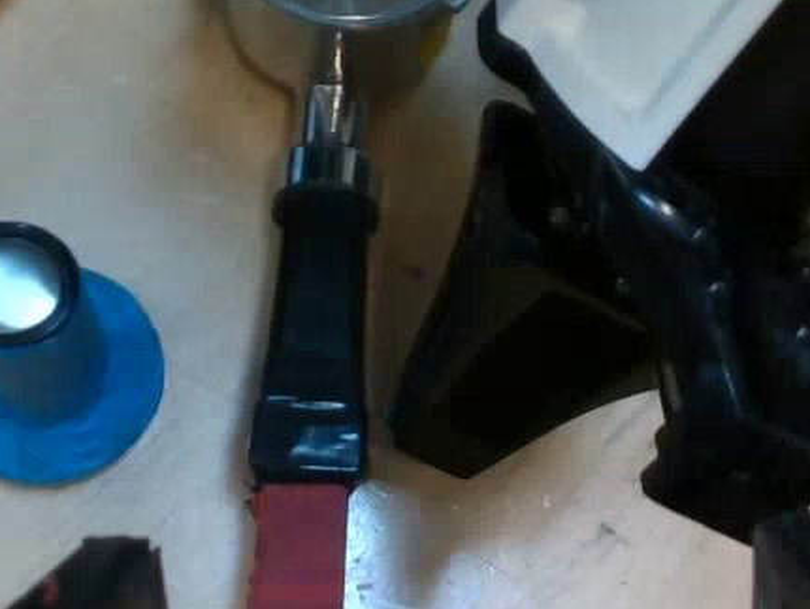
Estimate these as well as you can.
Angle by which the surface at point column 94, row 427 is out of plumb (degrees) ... 50
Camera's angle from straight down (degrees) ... 21
